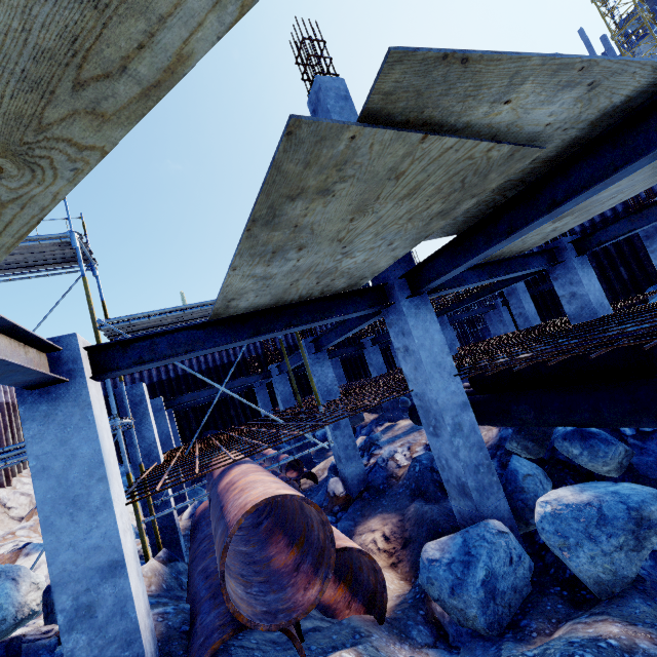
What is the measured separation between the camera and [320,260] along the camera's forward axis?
3.57 m

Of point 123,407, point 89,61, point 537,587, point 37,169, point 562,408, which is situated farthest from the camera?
point 123,407

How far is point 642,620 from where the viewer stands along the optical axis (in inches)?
124

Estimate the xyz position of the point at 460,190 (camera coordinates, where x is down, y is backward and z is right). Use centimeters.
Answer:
(-126, -300, 120)

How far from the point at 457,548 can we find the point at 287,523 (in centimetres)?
263

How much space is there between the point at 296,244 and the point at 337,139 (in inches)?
49.0

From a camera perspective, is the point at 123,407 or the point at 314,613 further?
the point at 123,407

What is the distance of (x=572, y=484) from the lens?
5.62m

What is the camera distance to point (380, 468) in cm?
989

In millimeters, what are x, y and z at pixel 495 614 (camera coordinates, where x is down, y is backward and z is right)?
(3607, -4145, 2105)

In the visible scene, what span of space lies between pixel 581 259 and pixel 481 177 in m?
6.66

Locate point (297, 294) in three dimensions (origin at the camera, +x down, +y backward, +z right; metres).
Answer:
(-0.48, -4.54, -0.43)

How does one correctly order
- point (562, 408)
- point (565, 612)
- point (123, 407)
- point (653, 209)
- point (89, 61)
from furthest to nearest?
1. point (123, 407)
2. point (653, 209)
3. point (562, 408)
4. point (565, 612)
5. point (89, 61)

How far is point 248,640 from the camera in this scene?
13.2ft

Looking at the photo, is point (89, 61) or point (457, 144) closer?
point (89, 61)

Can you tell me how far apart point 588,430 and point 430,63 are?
6440mm

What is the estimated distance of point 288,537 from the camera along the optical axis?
514 centimetres

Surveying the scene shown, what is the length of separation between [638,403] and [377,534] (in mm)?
5479

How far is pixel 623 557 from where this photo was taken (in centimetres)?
365

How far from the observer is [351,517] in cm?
858

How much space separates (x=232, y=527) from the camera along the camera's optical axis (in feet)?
11.6

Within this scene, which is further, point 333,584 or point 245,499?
point 333,584

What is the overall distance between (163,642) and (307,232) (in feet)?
16.2
